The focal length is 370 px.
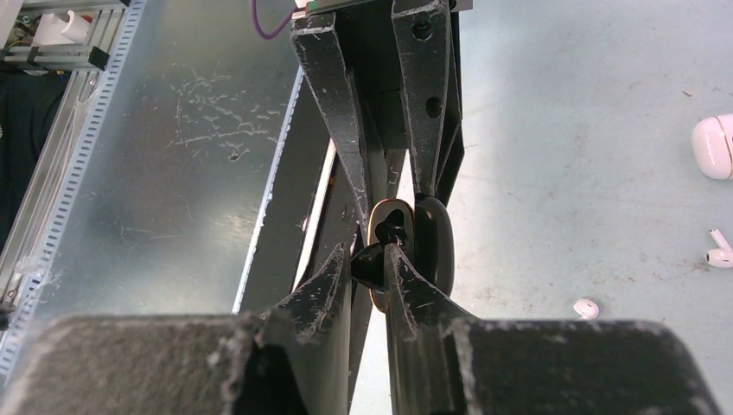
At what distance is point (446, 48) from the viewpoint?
5.83 inches

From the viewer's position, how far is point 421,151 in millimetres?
171

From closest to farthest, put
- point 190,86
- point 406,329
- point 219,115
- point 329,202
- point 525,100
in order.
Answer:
point 406,329 → point 525,100 → point 329,202 → point 219,115 → point 190,86

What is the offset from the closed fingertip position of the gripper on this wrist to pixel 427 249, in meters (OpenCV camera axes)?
(0.025, -0.001, 0.007)

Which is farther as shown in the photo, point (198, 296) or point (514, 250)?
point (198, 296)

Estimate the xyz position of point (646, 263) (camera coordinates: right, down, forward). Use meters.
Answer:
(0.233, 0.046, 0.310)

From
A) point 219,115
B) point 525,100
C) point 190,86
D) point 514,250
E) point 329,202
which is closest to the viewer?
point 514,250

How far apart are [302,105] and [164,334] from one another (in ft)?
1.486

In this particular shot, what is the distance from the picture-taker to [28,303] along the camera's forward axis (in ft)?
1.774

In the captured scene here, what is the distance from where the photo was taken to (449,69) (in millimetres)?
155

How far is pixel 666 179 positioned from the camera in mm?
319

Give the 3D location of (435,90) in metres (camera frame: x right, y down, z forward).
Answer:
(0.028, -0.050, 0.159)

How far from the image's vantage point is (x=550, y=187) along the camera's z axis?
34.8cm

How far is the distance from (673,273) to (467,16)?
32.5 cm

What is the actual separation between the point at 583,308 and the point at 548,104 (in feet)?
0.641

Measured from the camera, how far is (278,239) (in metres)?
0.426

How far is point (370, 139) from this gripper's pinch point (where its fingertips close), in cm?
6.7

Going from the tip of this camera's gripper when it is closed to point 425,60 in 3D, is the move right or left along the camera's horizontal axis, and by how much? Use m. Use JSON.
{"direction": "right", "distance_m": 0.024}

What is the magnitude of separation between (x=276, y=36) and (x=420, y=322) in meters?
0.517

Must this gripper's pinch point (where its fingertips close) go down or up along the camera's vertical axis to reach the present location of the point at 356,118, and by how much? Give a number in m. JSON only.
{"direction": "up", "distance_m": 0.059}

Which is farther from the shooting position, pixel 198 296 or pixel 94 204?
pixel 94 204

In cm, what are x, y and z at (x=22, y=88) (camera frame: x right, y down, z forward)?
(-64.4, -22.2, 68.5)

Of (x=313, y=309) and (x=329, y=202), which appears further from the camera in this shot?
(x=329, y=202)

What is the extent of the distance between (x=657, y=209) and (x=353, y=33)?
0.306m

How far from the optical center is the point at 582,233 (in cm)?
33.0

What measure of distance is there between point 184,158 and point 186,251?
0.129 meters

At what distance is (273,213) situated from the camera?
437mm
